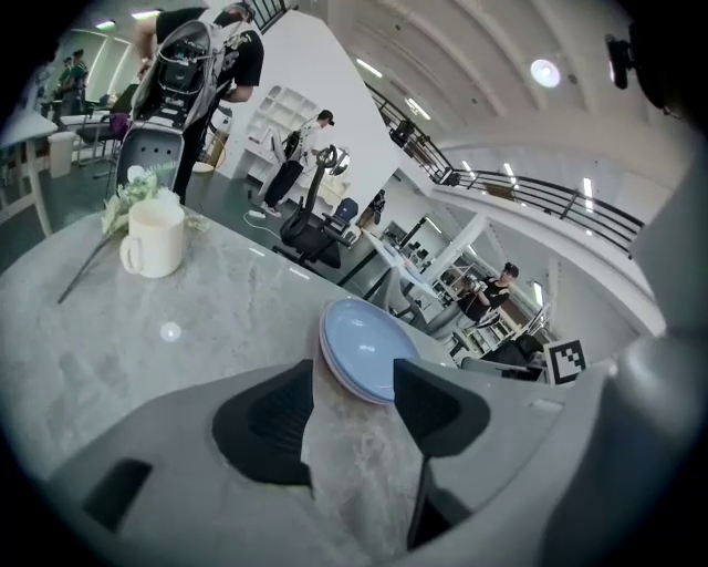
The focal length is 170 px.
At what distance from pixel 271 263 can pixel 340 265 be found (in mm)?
1072

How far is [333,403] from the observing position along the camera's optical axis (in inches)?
8.80

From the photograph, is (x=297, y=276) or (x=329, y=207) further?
(x=329, y=207)

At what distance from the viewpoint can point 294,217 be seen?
1239mm

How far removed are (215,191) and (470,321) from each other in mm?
3684

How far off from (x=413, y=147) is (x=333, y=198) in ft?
11.937

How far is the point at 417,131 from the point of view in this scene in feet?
13.461

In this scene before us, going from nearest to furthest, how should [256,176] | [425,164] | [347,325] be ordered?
[347,325] → [256,176] → [425,164]

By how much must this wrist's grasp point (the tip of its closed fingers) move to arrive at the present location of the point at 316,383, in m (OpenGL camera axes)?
(-0.067, -0.113, -0.125)

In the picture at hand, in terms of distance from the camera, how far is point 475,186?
370.8 cm

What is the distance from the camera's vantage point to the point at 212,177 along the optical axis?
6.346 feet

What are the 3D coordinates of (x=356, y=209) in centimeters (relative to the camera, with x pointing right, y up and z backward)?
(5.2, 144.9, -337.1)

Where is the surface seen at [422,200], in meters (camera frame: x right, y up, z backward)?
(2.532, 2.899, -5.663)

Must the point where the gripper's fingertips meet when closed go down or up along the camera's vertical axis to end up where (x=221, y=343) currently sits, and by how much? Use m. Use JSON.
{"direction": "down", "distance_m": 0.037}

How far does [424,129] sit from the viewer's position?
15.505 feet

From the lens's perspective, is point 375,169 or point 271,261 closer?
point 271,261

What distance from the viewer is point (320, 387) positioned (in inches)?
9.20

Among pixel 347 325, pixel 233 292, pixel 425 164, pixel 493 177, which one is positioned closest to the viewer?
pixel 233 292

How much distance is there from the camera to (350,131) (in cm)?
255.2

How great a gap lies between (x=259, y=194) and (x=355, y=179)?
1882 mm

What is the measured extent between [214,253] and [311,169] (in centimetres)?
309.4

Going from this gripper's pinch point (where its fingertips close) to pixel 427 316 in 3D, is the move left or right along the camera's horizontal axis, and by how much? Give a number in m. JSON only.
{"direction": "right", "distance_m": 1.769}

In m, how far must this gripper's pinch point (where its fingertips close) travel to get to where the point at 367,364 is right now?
0.257

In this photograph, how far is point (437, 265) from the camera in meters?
3.446

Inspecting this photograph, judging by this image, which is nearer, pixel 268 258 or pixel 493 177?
pixel 268 258

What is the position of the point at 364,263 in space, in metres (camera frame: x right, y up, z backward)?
(0.099, 0.149, -1.599)

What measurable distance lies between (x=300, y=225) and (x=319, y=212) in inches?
86.87
